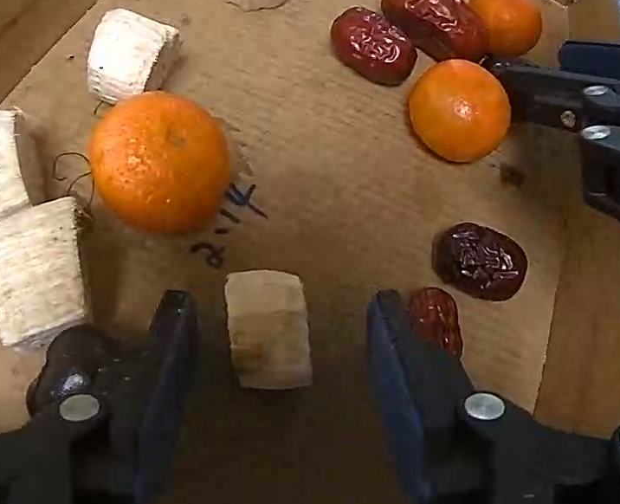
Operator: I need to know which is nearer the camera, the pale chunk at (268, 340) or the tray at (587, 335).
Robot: the pale chunk
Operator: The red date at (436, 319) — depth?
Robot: 132 mm
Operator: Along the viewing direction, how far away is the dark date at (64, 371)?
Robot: 103 mm
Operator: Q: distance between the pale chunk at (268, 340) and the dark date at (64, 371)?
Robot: 44 mm
